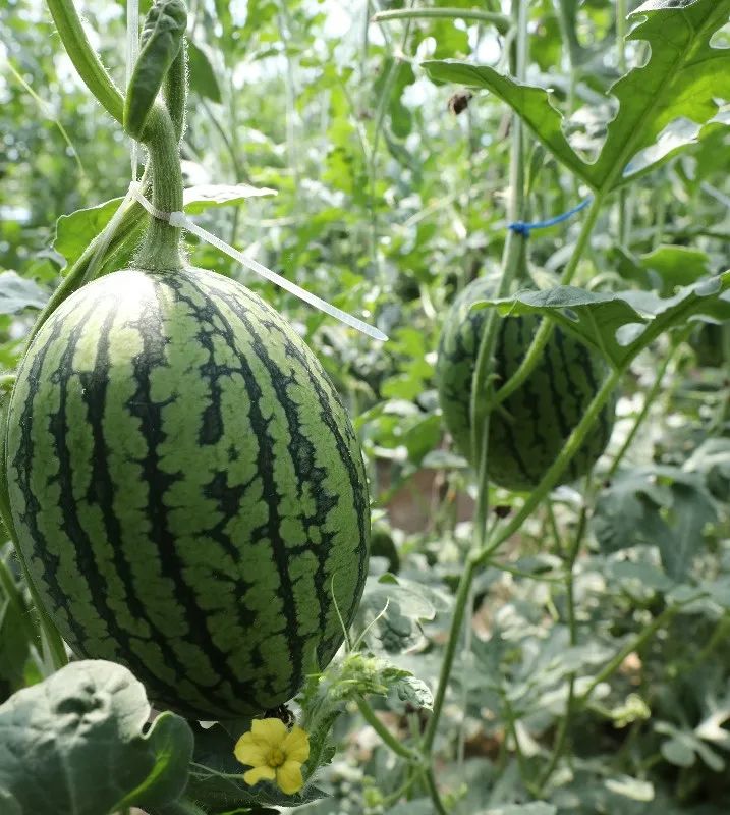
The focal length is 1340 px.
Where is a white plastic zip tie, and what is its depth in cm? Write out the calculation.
Position in the image: (256, 265)
Endpoints: (129, 192), (384, 340)
Size in pixels = sqrt((384 - 129)^2 + (340 - 192)^2) = 295 px
Actual size: about 14.3 cm
Depth = focal length * actual size / size in pixels = 1340 * 14.3 / 295 = 65.0 cm
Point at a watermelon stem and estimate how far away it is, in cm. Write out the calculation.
Position in the image: (548, 324)
Endpoints: (493, 408), (603, 198)
Size in pixels = sqrt((603 - 493)^2 + (408 - 198)^2) = 237 px
Actual size: about 15.1 cm
Depth = focal length * actual size / size in pixels = 1340 * 15.1 / 237 = 85.4 cm
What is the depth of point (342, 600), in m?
0.65
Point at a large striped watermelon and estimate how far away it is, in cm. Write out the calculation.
Position in the image: (187, 489)
Endpoints: (114, 275), (261, 709)
Size in pixels = sqrt((261 - 114)^2 + (709 - 275)^2) = 458 px
Actual size: about 21.2 cm
Depth = focal length * actual size / size in pixels = 1340 * 21.2 / 458 = 62.0 cm
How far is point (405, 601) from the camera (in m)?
0.77
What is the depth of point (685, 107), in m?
0.78
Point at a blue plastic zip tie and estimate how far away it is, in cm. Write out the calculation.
Position in the image: (549, 222)
Endpoints: (513, 231), (592, 200)
Size in pixels = sqrt((592 - 513)^2 + (231 - 200)^2) = 85 px
Actual size: about 5.7 cm
Depth = focal length * actual size / size in pixels = 1340 * 5.7 / 85 = 89.9 cm
